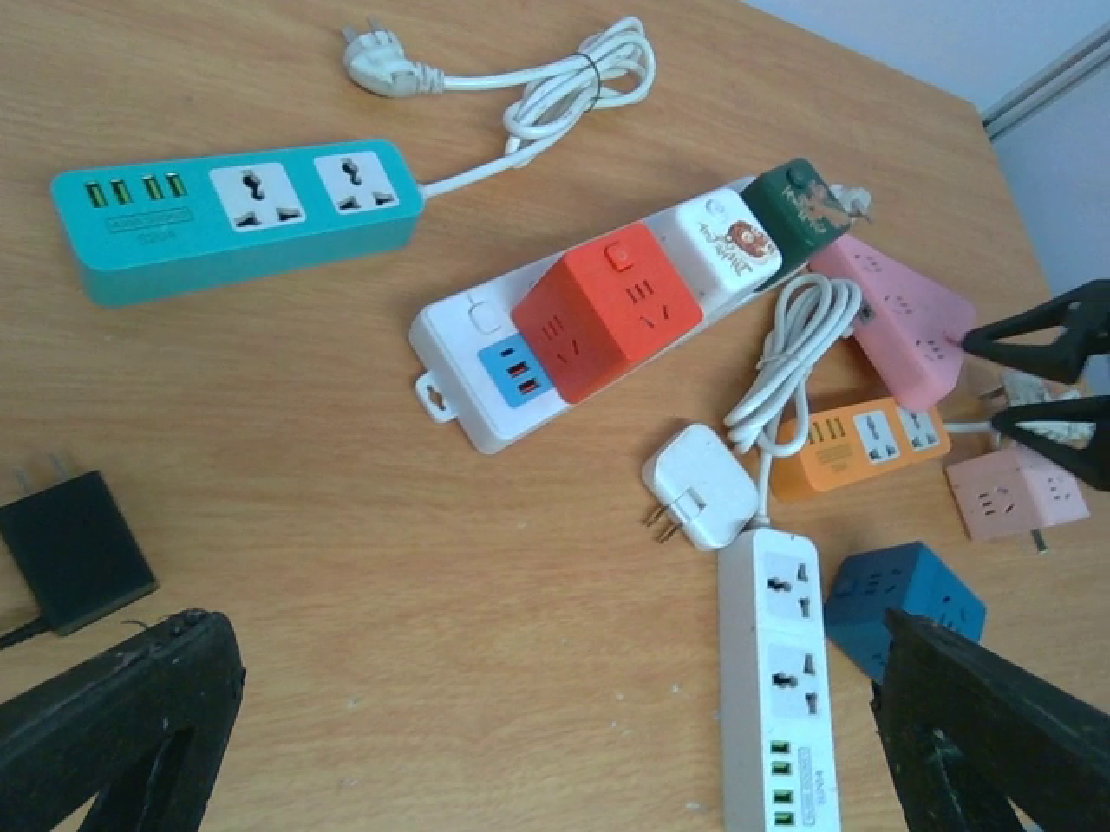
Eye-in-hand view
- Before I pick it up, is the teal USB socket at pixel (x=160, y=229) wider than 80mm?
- No.
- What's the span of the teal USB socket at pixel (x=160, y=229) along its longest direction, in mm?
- 156mm.
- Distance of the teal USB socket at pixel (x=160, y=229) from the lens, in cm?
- 28.7cm.
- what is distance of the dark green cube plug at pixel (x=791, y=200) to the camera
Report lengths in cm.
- 40.1cm.
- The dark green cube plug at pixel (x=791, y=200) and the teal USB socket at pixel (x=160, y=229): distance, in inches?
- 13.1in.
